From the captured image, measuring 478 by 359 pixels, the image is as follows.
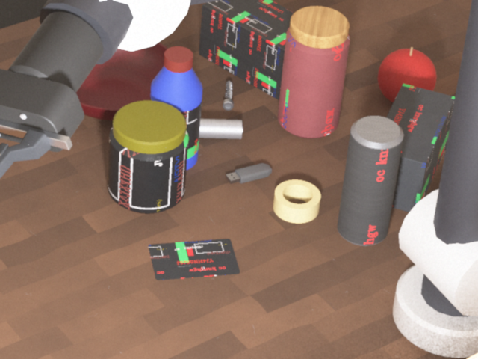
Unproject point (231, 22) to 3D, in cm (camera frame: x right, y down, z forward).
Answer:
(-0.8, -17.9, 197.5)

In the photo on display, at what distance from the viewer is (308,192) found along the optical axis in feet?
6.012

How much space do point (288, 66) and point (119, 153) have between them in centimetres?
23.1

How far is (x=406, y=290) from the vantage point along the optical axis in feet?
5.547

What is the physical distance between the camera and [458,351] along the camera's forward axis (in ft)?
5.453

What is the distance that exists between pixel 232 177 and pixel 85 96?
0.214m

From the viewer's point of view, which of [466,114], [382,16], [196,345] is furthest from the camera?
[382,16]

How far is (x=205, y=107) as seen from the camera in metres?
1.961

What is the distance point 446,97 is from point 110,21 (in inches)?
25.00

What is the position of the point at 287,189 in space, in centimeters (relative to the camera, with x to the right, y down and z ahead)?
(5.2, 1.1, 183.2)

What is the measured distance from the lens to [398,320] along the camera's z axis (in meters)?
1.689

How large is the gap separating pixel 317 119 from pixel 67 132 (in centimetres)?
64.2

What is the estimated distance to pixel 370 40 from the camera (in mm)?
2090

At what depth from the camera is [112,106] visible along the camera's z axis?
6.372 feet

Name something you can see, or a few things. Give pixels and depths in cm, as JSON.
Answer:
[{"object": "plug", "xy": [249, 173], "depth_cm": 185.6}, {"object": "jar", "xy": [314, 72], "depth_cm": 186.5}]

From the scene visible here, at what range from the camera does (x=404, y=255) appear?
178.5 centimetres

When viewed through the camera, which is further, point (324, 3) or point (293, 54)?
point (324, 3)

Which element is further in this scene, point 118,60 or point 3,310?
point 118,60
